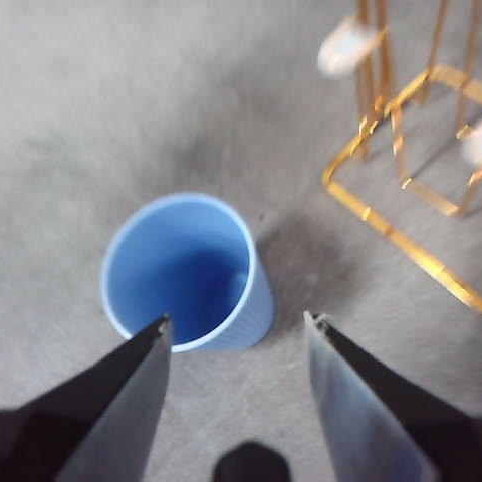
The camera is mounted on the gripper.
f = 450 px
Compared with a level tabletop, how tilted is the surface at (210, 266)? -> 84°
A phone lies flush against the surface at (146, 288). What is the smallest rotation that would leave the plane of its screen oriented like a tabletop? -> 80°
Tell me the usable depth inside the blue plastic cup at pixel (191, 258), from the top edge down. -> 0.10 metres
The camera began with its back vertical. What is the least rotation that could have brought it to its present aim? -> 64°
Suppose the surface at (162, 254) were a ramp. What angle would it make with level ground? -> 82°
